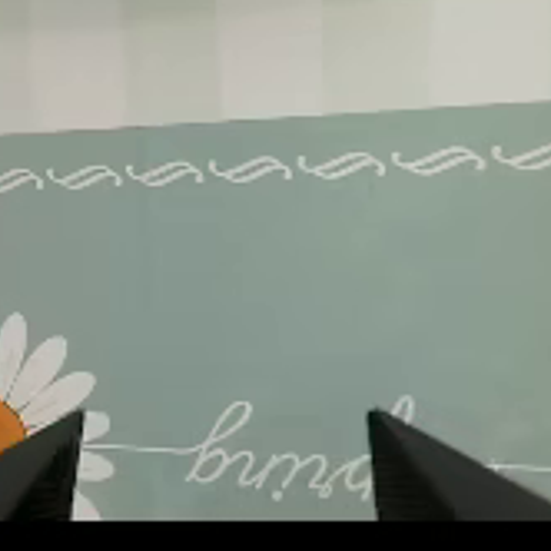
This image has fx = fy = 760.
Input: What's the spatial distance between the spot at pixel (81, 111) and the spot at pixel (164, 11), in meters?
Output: 0.05 meters
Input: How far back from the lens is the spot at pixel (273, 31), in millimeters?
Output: 290 millimeters
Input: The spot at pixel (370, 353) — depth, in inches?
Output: 12 inches
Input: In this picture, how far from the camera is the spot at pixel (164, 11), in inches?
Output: 12 inches
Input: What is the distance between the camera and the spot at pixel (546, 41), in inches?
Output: 11 inches
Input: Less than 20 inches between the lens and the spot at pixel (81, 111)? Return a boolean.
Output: True
